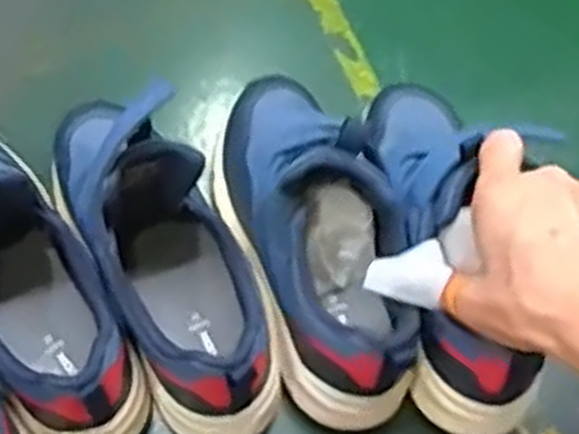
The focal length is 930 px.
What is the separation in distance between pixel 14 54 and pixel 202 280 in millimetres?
224

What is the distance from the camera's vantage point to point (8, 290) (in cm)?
52.8

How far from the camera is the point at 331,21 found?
0.668 metres

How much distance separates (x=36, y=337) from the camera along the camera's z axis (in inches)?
20.21

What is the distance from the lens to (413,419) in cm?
54.6

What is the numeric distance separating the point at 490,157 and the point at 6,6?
365 millimetres

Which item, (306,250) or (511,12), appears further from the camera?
(511,12)

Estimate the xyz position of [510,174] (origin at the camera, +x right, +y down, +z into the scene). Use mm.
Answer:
(104, -20, 454)

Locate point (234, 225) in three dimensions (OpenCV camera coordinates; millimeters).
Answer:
(-34, 5, 572)

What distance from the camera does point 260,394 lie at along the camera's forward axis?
1.636 feet

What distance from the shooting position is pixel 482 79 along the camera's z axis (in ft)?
2.330

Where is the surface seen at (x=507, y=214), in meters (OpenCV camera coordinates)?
(0.100, -0.001, 0.440)

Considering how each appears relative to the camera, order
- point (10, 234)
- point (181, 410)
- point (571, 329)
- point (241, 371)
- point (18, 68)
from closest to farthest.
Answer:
1. point (571, 329)
2. point (241, 371)
3. point (181, 410)
4. point (10, 234)
5. point (18, 68)

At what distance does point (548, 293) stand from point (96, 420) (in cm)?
23.3

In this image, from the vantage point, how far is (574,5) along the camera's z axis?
730mm

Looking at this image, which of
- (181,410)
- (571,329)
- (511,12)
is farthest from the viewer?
(511,12)

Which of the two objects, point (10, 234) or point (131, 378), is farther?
point (10, 234)

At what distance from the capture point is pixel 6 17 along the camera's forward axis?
641 mm

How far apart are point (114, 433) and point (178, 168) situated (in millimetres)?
146

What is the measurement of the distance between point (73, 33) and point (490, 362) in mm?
359

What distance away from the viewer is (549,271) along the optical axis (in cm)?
41.6

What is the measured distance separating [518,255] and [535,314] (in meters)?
0.030

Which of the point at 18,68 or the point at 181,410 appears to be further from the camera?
the point at 18,68
